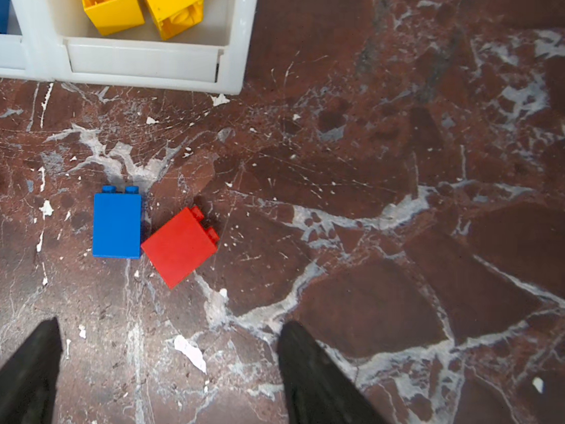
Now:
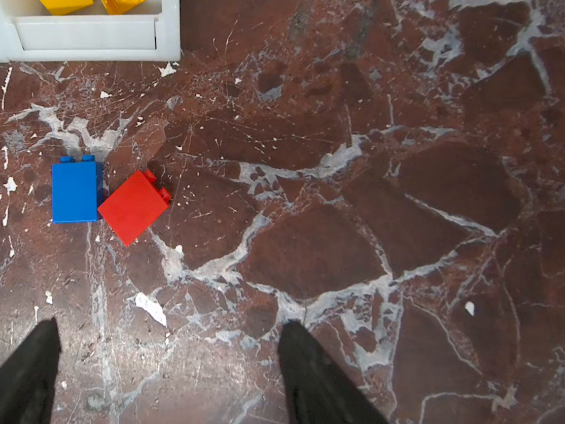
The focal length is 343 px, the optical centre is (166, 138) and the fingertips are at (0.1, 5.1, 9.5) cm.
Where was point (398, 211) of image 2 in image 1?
[465, 273]
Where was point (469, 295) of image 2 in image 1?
[538, 370]
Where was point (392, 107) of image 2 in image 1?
[465, 159]
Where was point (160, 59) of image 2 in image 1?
[218, 91]
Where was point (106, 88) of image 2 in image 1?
[153, 113]
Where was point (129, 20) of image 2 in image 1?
[190, 49]
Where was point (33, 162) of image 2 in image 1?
[71, 186]
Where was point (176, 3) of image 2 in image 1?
[248, 38]
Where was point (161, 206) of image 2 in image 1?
[208, 248]
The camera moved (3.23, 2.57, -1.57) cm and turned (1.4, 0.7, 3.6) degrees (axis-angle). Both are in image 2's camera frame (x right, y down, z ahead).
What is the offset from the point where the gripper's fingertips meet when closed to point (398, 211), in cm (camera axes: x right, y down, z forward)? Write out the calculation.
Match in image 1: (465, 273)
Lens distortion: small
With the camera's turn undone = (465, 273) rotated by (-1.4, -0.7, -3.6) degrees = (469, 262)
Disparity in x = 469 - 398 = 71 px
Pixels from centre = 469 - 166 = 303 px
Depth = (focal length × move right - pixels from centre × move ahead) / disparity = (343 × 3.23 - 303 × (-1.57)) / 71 = (1107.89 - (-475.71)) / 71 = 1583.6 / 71 = 22.3 cm
Right of the camera ≈ 15.1 cm
Down from the camera ≈ 4.4 cm
From the fingertips = (right, down, depth) - fingertips = (15.1, 4.4, 22.3) - (0.1, 5.1, 9.5) = (15.0, -0.7, 12.8) cm
Would closing now pinch that exact spot? no
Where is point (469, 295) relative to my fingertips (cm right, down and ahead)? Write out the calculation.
Match in image 1: (538, 370)
Lens distortion: small
With the camera's turn undone = (538, 370) rotated by (-1.4, -0.7, -3.6) degrees = (549, 355)
Disparity in x = 549 - 469 = 80 px
Pixels from centre = 549 - 166 = 383 px
Depth = (focal length × move right - pixels from centre × move ahead) / disparity = (343 × 3.23 - 383 × (-1.57)) / 80 = (1107.89 - (-601.31)) / 80 = 1709.2 / 80 = 21.4 cm
Right of the camera ≈ 19.0 cm
Down from the camera ≈ 9.1 cm
From the fingertips = (right, down, depth) - fingertips = (19.0, 9.1, 21.4) - (0.1, 5.1, 9.5) = (18.9, 4.0, 11.9) cm
Would closing now pinch that exact spot? no
